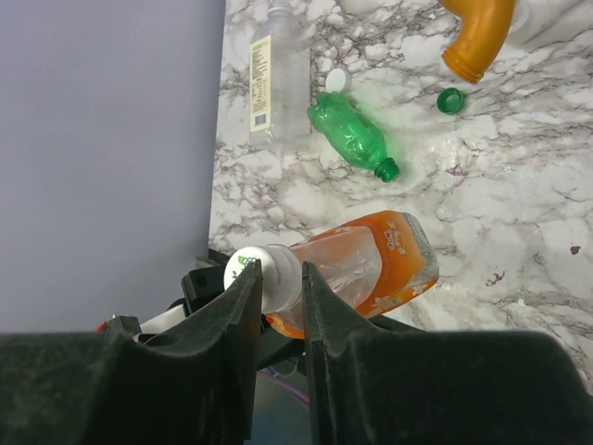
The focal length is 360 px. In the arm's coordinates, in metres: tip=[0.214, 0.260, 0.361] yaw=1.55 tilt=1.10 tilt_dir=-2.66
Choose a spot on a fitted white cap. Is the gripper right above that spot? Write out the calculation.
Fitted white cap: at (279, 271)
Going straight down, the gripper lands at: (373, 262)
Gap right in the image ≈ -0.006 m
Gap up in the image ≈ 0.000 m
Image right, in the arm's axes = (cos(yaw), sin(yaw)) = (cos(1.55), sin(1.55)) = (0.021, 1.000)
Image up, in the arm's axes = (-sin(yaw), cos(yaw)) = (-1.000, 0.021)
Move = gap right * image right + gap up * image up = -0.006 * (0.021, 1.000) + 0.000 * (-1.000, 0.021) = (0.000, -0.006) m
New position = tip + move = (0.214, 0.260) + (0.000, -0.006) = (0.214, 0.254) m
Distance to move = sqrt(0.000^2 + (-0.006)^2) = 0.006 m
Lined up (within 0.02 m)? 0.006 < 0.02, so yes
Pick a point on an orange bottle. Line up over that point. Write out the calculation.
Orange bottle: at (371, 264)
Going straight down, the gripper lands at: (373, 262)
Gap right in the image ≈ 0.000 m
Gap up in the image ≈ -0.002 m
Image right, in the arm's axes = (cos(yaw), sin(yaw)) = (cos(1.55), sin(1.55)) = (0.021, 1.000)
Image up, in the arm's axes = (-sin(yaw), cos(yaw)) = (-1.000, 0.021)
Move = gap right * image right + gap up * image up = 0.000 * (0.021, 1.000) + (-0.002) * (-1.000, 0.021) = (0.002, 0.000) m
New position = tip + move = (0.214, 0.260) + (0.002, 0.000) = (0.216, 0.260) m
Distance to move = sqrt(0.002^2 + 0.000^2) = 0.002 m
Lined up already (within 0.02 m)? 0.002 < 0.02, so yes
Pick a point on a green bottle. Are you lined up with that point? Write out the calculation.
Green bottle: at (352, 139)
Going straight down, the gripper lands at: (373, 262)
Gap right in the image ≈ -0.171 m
Gap up in the image ≈ 0.138 m
Image right, in the arm's axes = (cos(yaw), sin(yaw)) = (cos(1.55), sin(1.55)) = (0.021, 1.000)
Image up, in the arm's axes = (-sin(yaw), cos(yaw)) = (-1.000, 0.021)
Move = gap right * image right + gap up * image up = -0.171 * (0.021, 1.000) + 0.138 * (-1.000, 0.021) = (-0.142, -0.168) m
New position = tip + move = (0.214, 0.260) + (-0.142, -0.168) = (0.072, 0.092) m
Distance to move = sqrt((-0.142)^2 + (-0.168)^2) = 0.220 m
Lined up (within 0.02 m)? 0.220 >= 0.02, so no
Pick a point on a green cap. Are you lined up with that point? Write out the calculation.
Green cap: at (451, 98)
Going straight down, the gripper lands at: (373, 262)
Gap right in the image ≈ -0.057 m (measured in the arm's xy plane; from this camera angle, the point appears right of the landing spot)
Gap up in the image ≈ 0.174 m
Image right, in the arm's axes = (cos(yaw), sin(yaw)) = (cos(1.55), sin(1.55)) = (0.021, 1.000)
Image up, in the arm's axes = (-sin(yaw), cos(yaw)) = (-1.000, 0.021)
Move = gap right * image right + gap up * image up = -0.057 * (0.021, 1.000) + 0.174 * (-1.000, 0.021) = (-0.175, -0.053) m
New position = tip + move = (0.214, 0.260) + (-0.175, -0.053) = (0.039, 0.207) m
Distance to move = sqrt((-0.175)^2 + (-0.053)^2) = 0.183 m
Lined up (within 0.02 m)? 0.183 >= 0.02, so no
